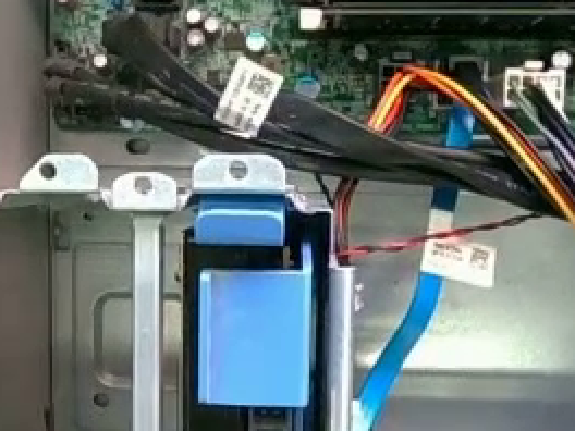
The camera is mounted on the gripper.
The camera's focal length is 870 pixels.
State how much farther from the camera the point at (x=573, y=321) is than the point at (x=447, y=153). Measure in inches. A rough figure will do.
The extra depth of the point at (x=573, y=321) over the point at (x=447, y=153) is 3 in.

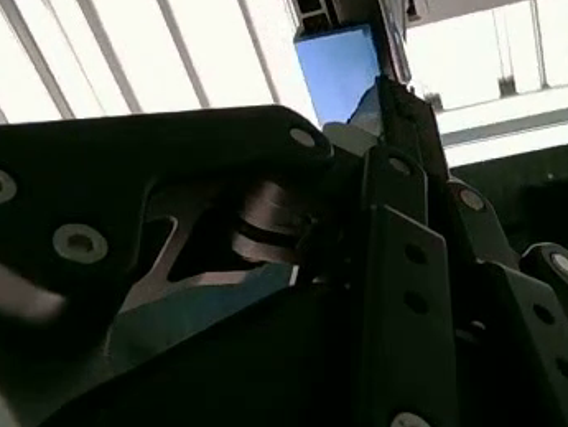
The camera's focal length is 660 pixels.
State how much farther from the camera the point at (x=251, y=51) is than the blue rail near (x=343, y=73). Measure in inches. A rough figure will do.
The extra depth of the point at (x=251, y=51) over the blue rail near (x=343, y=73) is 7 in.

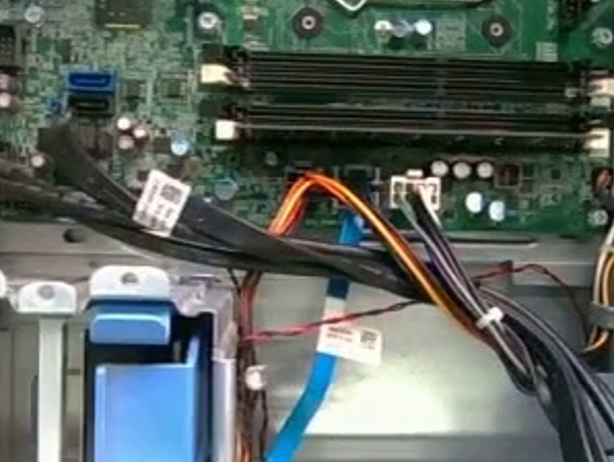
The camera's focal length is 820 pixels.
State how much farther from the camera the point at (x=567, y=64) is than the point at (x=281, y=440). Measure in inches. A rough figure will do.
The extra depth of the point at (x=567, y=64) over the point at (x=281, y=440) is 2 in.

